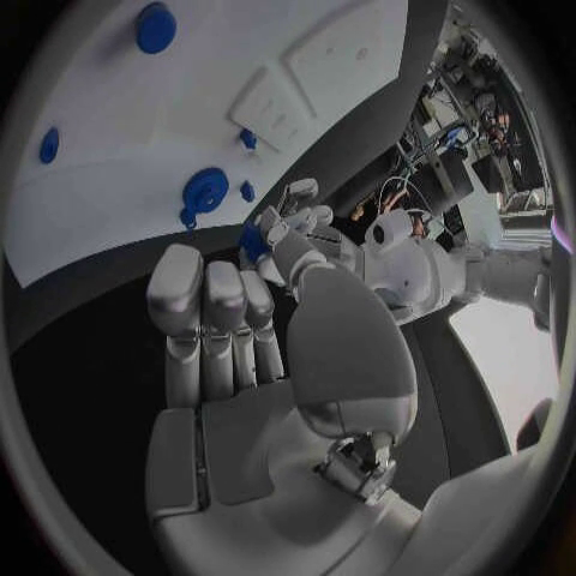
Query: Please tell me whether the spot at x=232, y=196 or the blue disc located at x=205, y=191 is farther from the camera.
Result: The spot at x=232, y=196, it's more distant.
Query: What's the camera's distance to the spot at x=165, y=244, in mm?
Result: 226 mm.
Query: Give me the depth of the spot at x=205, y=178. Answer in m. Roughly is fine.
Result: 0.15 m.
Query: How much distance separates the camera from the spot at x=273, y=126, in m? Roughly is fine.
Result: Its depth is about 0.15 m.
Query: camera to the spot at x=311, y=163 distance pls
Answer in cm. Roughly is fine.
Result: The camera is 31 cm from the spot at x=311, y=163.
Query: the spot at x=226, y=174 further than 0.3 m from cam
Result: No
